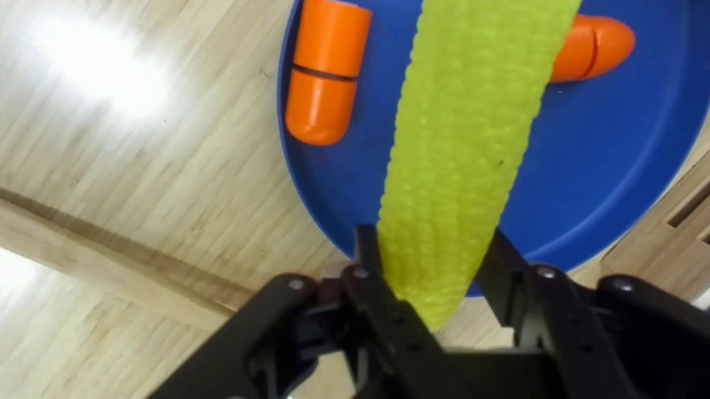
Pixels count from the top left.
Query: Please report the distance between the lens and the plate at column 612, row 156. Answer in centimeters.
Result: Roughly 28.8 cm
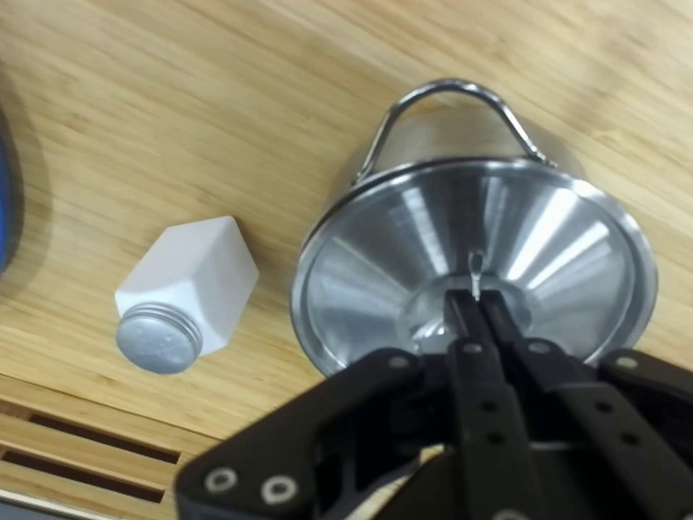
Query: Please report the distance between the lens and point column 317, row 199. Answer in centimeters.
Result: Roughly 23.7 cm
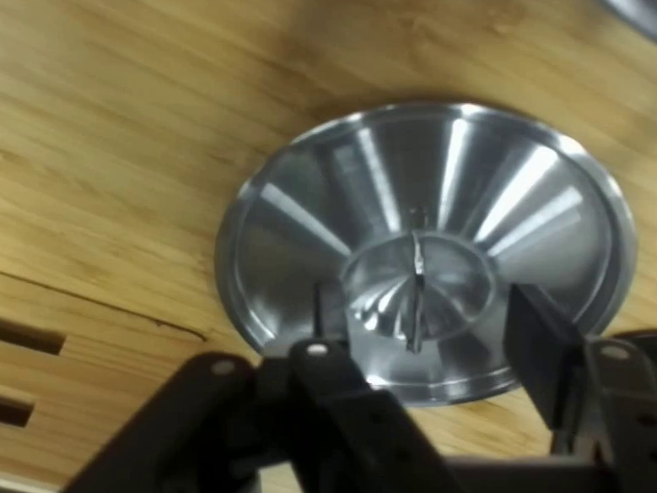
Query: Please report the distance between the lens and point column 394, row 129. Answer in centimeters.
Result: Roughly 15.6 cm
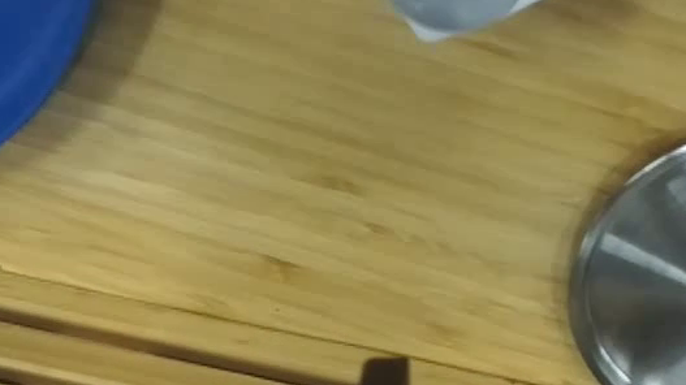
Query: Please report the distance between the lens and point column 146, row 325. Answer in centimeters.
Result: Roughly 33.3 cm
